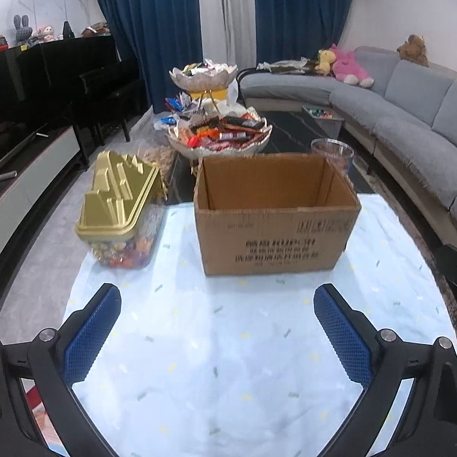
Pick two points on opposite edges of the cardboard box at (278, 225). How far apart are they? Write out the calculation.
Actual size ≈ 20.2 cm
Edge pixels: (274, 154), (281, 273)
Size in pixels = √((281 − 274)² + (273 − 154)²) = 119 px
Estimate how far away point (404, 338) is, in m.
0.255
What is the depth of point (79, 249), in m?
1.017
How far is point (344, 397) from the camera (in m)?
0.216
